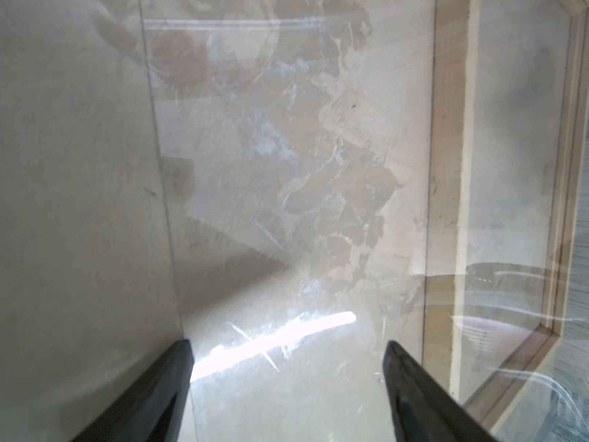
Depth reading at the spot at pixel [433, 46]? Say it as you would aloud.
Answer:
Fifteen centimetres
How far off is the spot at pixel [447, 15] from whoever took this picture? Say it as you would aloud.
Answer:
Fifteen centimetres
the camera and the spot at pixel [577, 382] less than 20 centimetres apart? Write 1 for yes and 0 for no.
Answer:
0
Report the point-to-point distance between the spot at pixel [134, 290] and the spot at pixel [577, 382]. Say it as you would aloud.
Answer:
Seventy-two centimetres
